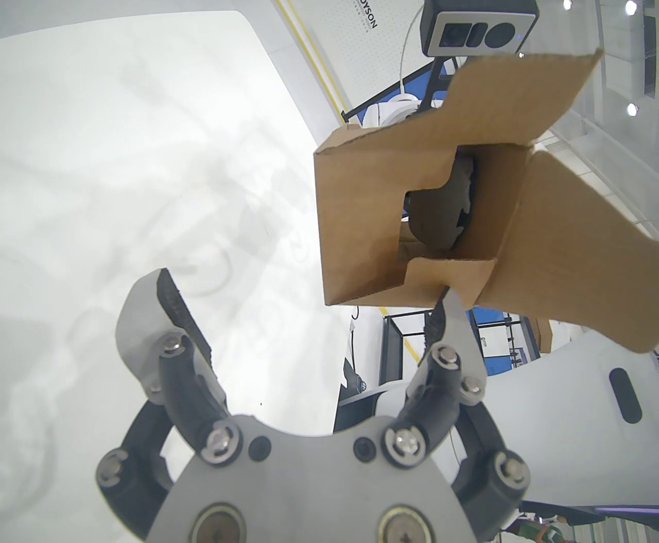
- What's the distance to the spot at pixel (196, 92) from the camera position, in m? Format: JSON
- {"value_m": 0.315}
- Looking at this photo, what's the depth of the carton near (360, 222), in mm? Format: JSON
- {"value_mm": 111}
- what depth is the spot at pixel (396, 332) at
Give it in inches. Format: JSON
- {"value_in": 92.6}
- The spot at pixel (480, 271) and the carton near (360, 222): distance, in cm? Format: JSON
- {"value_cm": 6.2}
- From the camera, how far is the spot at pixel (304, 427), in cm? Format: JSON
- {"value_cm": 35.6}
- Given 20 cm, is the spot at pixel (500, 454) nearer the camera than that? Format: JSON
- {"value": true}
